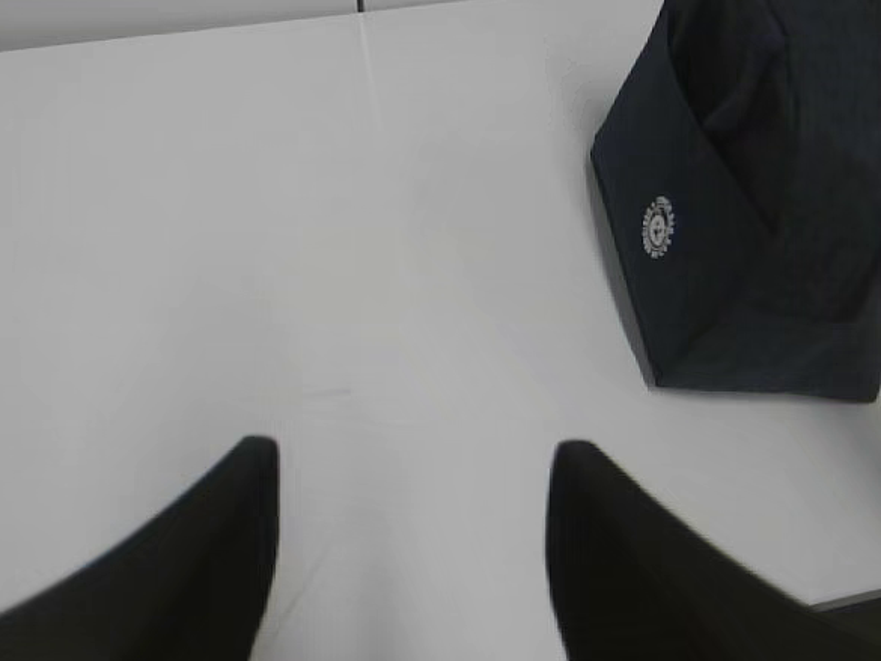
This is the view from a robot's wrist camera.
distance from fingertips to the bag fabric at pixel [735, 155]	300 millimetres
